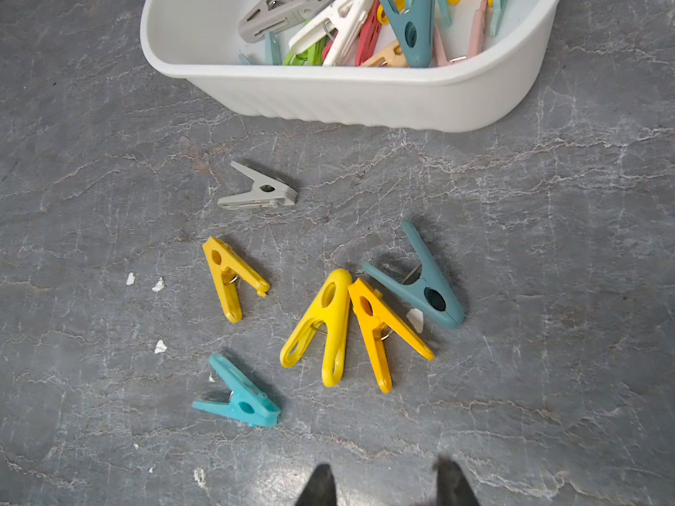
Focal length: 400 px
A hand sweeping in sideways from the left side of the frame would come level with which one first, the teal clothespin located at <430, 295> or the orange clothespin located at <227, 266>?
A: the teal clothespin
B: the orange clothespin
B
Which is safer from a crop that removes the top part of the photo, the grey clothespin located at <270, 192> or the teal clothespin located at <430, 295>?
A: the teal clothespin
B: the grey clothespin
A
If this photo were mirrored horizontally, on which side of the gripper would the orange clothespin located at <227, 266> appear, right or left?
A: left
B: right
B
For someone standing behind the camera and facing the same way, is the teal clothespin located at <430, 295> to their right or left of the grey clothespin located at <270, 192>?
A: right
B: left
A
